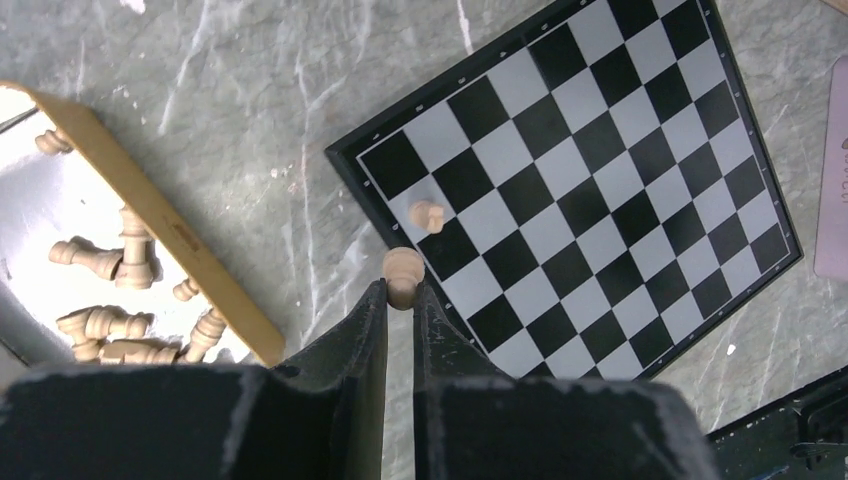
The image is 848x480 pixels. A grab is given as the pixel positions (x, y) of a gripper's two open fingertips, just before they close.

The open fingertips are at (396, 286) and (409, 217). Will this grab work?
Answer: No

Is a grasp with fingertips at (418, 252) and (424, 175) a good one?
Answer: Yes

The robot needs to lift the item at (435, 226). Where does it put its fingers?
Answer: [[395, 213], [446, 215]]

